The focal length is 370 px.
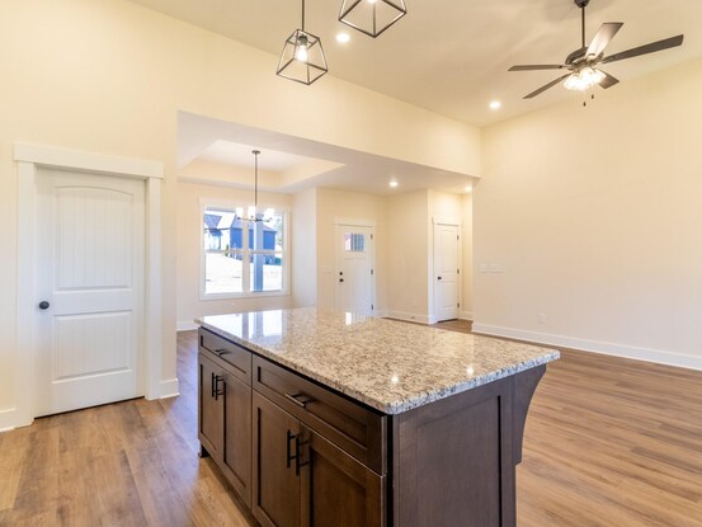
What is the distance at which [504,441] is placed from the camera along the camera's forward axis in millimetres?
1362

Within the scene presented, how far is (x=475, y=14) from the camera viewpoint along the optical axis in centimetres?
339

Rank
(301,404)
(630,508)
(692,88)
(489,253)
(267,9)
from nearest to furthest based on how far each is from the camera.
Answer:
(301,404), (630,508), (267,9), (692,88), (489,253)

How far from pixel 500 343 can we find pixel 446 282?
6006 mm

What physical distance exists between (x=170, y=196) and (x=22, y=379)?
1799 millimetres

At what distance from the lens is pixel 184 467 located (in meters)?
2.20

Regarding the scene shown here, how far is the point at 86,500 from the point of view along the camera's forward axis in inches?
74.6

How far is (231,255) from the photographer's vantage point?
23.7 ft

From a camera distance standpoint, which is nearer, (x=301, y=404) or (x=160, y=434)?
(x=301, y=404)

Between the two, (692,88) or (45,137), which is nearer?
(45,137)

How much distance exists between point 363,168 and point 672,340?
4.40 m

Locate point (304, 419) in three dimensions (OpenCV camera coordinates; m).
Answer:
(-0.17, 0.55, 1.31)

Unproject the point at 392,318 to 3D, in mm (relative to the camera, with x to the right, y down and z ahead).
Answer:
(886, 1167, 7929)

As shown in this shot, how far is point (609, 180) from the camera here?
4.85 m

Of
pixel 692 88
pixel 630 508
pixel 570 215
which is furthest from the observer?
pixel 570 215

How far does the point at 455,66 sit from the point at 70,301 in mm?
4497

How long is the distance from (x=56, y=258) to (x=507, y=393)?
133 inches

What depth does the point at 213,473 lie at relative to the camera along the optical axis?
7.06 feet

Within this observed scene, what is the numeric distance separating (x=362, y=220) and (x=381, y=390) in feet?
22.4

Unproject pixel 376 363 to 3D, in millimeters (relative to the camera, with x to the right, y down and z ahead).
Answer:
(90, 360, 1332)

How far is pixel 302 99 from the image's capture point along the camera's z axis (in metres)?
4.18

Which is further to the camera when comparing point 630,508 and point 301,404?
point 630,508

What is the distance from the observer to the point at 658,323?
449cm
